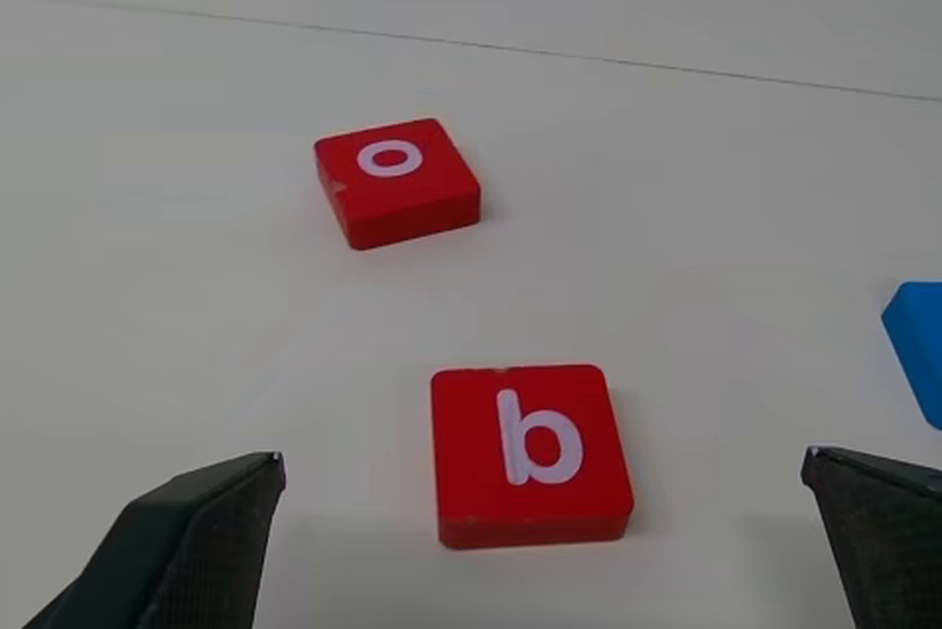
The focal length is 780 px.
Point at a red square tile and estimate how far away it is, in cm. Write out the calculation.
Pixel: (527, 444)
Edge pixels: (436, 461), (621, 450)
Size in pixels = √((621 - 436)² + (461 - 450)²) = 185 px
True size ≈ 3.0 cm
Depth = focal length · true size / size in pixels = 780 · 3.0 / 185 = 12.6 cm
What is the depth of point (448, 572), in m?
0.12
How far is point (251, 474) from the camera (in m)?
0.09
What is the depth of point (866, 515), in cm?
8.9
